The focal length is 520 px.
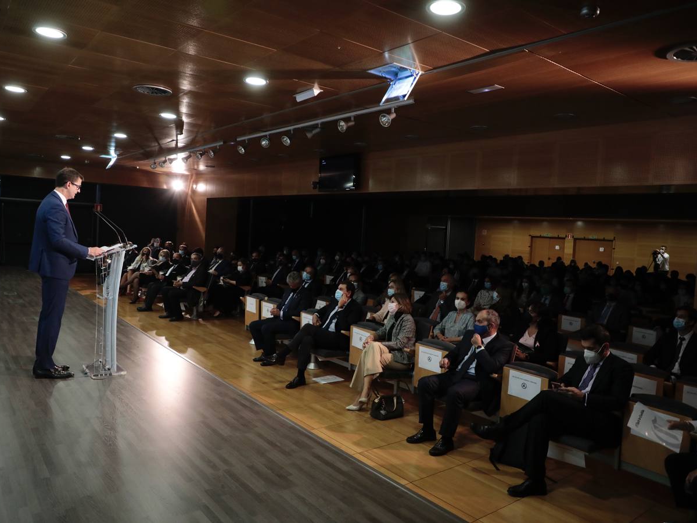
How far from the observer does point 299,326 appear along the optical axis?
261 inches

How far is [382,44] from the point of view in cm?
402

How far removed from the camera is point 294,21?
3.64 meters

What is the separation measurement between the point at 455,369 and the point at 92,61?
4.38 metres

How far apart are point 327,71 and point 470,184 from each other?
384 centimetres

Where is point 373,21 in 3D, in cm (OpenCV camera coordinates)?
(17, -166, 357)

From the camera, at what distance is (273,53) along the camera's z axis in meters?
4.34

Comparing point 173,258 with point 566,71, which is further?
point 173,258

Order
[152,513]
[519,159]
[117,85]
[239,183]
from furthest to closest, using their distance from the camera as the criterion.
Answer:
[239,183]
[519,159]
[117,85]
[152,513]

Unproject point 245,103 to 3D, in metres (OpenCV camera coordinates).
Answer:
(-1.24, -1.92, 6.23)

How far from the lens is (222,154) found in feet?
37.0

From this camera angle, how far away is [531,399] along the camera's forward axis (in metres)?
3.85

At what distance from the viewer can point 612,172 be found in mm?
6480

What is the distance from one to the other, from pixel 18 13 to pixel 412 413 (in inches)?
181

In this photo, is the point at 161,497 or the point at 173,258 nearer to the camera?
the point at 161,497

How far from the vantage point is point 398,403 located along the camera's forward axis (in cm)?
478

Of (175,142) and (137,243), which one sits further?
(137,243)

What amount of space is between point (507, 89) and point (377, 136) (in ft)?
10.7

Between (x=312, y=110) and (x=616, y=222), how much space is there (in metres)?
11.2

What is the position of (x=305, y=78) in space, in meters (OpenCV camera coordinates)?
(-0.42, -1.80, 5.07)

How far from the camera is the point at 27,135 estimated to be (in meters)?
9.55

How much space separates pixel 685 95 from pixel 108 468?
18.9ft

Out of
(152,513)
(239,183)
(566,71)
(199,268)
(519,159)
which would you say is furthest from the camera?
(239,183)
